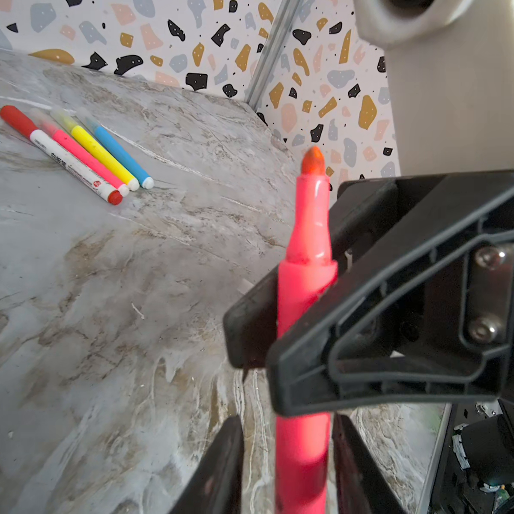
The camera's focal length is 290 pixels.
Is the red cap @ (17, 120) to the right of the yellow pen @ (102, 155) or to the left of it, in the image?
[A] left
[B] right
[A]
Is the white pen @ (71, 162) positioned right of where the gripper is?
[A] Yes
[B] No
[B]
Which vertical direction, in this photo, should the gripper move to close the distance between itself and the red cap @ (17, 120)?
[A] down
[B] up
[B]
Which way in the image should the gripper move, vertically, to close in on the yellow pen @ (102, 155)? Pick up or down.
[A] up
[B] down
[A]
